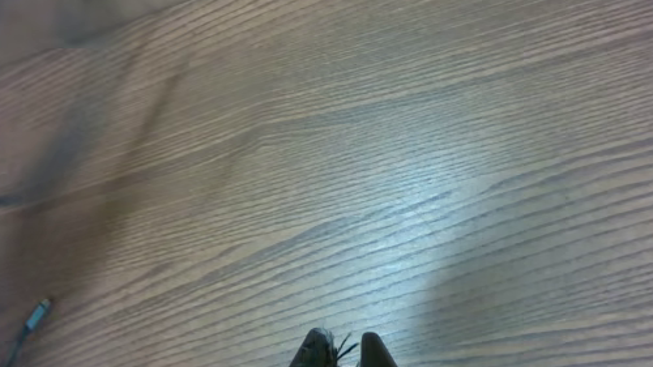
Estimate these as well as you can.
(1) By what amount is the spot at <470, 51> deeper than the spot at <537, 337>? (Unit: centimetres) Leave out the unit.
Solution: 5.1
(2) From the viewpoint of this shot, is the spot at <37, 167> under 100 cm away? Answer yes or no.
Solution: yes
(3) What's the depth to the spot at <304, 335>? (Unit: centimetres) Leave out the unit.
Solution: 35.5
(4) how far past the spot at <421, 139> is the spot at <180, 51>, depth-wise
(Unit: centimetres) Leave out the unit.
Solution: 7.6
